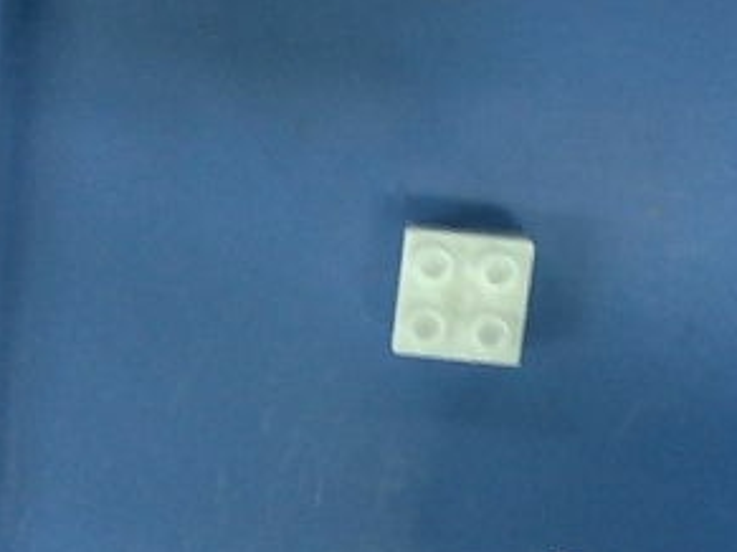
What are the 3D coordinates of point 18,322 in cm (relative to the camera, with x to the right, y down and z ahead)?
(-9.4, 1.3, 32.1)

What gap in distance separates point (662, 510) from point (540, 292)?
0.228 ft

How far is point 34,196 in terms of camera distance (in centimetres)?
31.6

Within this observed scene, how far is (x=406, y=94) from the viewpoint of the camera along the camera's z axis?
1.004 feet

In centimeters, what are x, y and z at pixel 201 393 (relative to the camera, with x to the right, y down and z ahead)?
(-4.5, 3.2, 32.1)

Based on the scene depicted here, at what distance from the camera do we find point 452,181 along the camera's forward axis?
30.9cm

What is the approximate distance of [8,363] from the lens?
1.060 feet

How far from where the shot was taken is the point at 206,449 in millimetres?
323

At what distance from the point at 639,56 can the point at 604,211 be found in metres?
0.04

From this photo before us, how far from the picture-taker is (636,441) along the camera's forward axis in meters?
0.32

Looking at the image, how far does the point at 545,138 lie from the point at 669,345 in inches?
2.55

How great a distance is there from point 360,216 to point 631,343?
0.08 metres

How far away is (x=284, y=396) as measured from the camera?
32.0 cm

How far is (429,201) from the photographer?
310mm

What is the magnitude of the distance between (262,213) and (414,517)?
0.09 metres

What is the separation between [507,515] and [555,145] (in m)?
0.10

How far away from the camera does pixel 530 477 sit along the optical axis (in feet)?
1.04

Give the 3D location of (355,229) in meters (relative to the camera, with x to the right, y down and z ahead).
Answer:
(-0.003, -0.012, 0.312)
